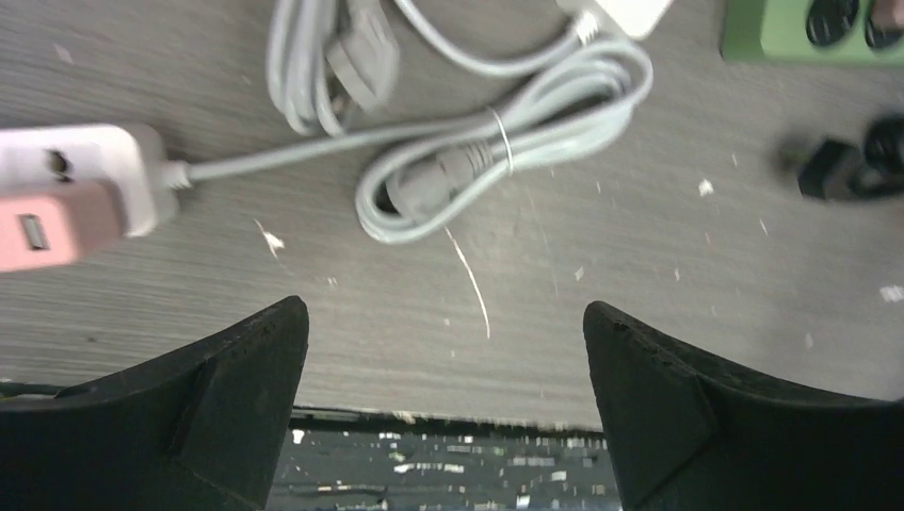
[request] If the camera fired its flash, would the pink plug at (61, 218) catch less of that light than the green power strip?
[reply] no
[request] Which sideways error, left or right from the camera's view, does the gripper have when the pink plug is the reference?
[reply] right
[request] If the pink plug were moved to exactly where the green power strip is, would it look bigger in the photo?
[reply] no
[request] Claim one: the green power strip sits left of the pink plug. Claim two: the green power strip sits right of the pink plug. Which claim is true, the second claim or the first claim?
[reply] the second claim
[request] Assuming grippers parked at each side edge of the image and the closer one picks things up, will the left gripper pick up the green power strip?
[reply] no
